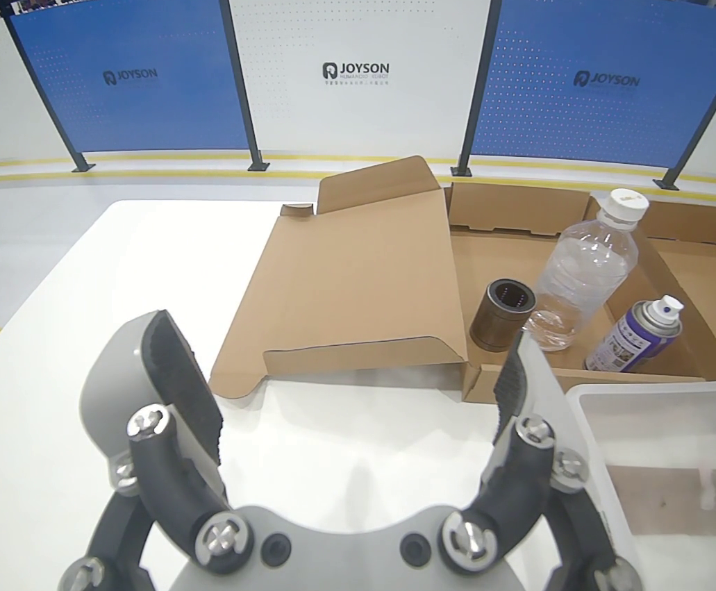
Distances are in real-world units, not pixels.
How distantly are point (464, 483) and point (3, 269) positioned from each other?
2.61m

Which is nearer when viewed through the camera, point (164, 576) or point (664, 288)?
point (164, 576)

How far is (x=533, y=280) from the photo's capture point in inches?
18.21

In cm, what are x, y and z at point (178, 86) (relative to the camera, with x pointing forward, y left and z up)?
(218.4, 119.7, 140.2)

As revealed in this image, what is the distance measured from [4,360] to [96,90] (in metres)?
2.76

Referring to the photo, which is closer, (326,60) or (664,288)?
(664,288)

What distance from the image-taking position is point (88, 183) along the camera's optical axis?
2.40 metres

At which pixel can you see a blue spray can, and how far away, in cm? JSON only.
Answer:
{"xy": [633, 335], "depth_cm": 30.2}

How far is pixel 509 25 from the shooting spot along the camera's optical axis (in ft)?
6.08

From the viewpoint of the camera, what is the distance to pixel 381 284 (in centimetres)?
39.6

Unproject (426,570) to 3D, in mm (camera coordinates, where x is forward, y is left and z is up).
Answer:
(54, -12, -48)

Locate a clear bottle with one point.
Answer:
(585, 280)

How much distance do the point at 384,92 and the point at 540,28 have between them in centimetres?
91.7

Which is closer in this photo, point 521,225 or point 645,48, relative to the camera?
point 521,225

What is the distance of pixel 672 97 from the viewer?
1.98m

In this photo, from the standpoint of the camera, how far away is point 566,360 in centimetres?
37.5

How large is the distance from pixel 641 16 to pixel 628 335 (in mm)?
2459

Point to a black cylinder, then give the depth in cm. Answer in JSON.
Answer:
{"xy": [501, 313], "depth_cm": 34.0}

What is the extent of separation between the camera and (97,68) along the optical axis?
2.11 meters

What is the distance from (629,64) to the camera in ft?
6.25
